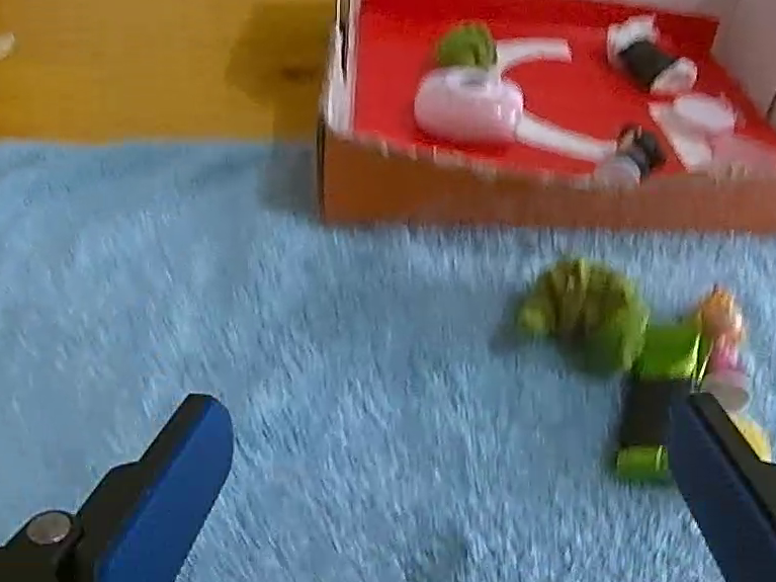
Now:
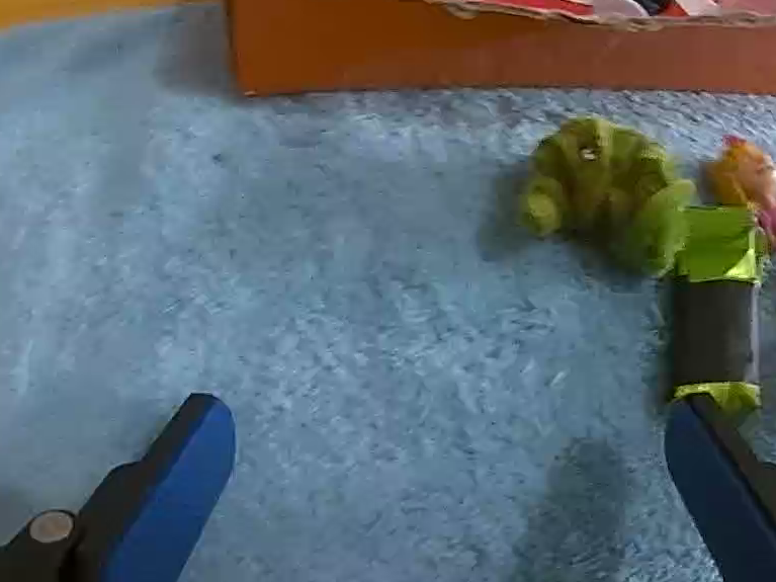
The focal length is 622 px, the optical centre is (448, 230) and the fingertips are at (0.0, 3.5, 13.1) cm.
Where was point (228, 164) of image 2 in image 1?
[312, 270]
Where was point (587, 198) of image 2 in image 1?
[568, 314]
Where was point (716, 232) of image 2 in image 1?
[669, 344]
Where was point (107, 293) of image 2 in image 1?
[219, 351]
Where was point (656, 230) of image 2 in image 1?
[618, 339]
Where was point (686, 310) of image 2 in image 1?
[635, 400]
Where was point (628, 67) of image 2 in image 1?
[622, 215]
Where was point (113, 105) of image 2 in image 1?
[226, 216]
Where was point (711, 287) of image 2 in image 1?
[656, 385]
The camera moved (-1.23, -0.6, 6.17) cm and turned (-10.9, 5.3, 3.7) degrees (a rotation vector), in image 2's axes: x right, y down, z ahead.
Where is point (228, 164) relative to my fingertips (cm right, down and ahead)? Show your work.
Match in image 1: (312, 270)
Lens distortion: too large to triangulate
Estimated depth: about 16.3 cm
Right of the camera: about -6.1 cm
Down from the camera: about -1.8 cm
Offset = (right, down, depth) - fingertips = (-6.1, -1.8, 16.3) - (0.0, 3.5, 13.1) = (-6.1, -5.3, 3.2) cm
Between the fingers? no
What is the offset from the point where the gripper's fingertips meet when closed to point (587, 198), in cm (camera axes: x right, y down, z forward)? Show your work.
Match in image 1: (568, 314)
Lens distortion: small
Corrected for the turn = (568, 314) rotated by (10.9, -5.3, -3.7) degrees = (510, 189)
Shift in x = 510 - 587 = -77 px
Pixels from centre = 510 - 448 = 62 px
Depth = (focal length * move right - pixels from centre * move ahead) / shift = (622 * (-1.23) - 62 * 6.17) / (-77) = (-765.06 - 382.54) / (-77) = -1147.6 / (-77) = 14.9 cm
Right of the camera = (x - centre x) * depth / focal length = (587 - 448) * 14.9 / 622 = 3.3 cm
Down from the camera = (y - centre y) * depth / focal length = (198 - 230) * 14.9 / 622 = -0.8 cm
Offset = (right, down, depth) - fingertips = (3.3, -0.8, 14.9) - (0.0, 3.5, 13.1) = (3.3, -4.3, 1.8) cm
Between the fingers? no
